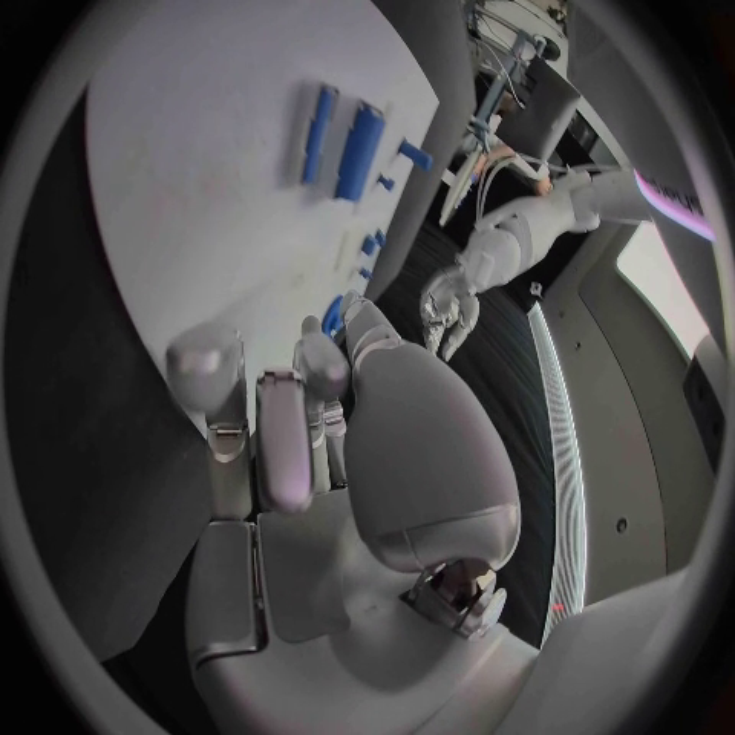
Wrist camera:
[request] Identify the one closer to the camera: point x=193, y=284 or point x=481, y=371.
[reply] point x=193, y=284
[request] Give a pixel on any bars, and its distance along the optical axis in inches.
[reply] x=360, y=152, 4.8 inches
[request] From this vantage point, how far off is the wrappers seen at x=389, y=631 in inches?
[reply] not in frame
